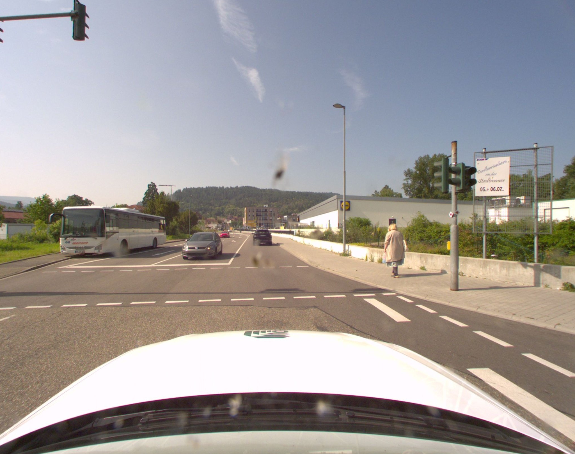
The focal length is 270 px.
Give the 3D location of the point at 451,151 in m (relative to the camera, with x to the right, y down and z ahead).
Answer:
(3.85, -1.77, 6.86)

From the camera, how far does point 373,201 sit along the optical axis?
188ft

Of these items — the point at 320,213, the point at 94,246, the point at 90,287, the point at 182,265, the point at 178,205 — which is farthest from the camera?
the point at 320,213

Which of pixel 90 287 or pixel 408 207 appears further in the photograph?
pixel 408 207

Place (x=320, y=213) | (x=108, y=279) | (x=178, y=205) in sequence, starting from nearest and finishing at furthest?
(x=108, y=279) → (x=178, y=205) → (x=320, y=213)

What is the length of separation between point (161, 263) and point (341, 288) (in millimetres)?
9013

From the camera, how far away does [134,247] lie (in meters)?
18.9

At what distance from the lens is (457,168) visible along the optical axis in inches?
259

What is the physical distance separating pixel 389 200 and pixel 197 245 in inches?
2000

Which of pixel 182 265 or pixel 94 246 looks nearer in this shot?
pixel 182 265

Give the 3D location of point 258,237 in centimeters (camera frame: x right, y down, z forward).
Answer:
(-285, 96, 2573)

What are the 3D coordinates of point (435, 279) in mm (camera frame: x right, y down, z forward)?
(4071, 1440, 7988)

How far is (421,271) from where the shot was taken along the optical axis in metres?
9.29

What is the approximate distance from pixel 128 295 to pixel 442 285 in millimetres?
7759

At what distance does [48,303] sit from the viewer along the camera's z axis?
5.41m

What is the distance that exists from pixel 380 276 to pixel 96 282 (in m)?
8.69

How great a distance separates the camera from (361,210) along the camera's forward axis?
5699 cm

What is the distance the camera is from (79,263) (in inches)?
489

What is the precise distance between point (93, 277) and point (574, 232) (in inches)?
1100

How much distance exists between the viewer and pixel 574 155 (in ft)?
194

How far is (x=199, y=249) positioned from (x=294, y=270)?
240 inches

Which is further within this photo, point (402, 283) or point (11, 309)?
point (402, 283)

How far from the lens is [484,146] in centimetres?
928
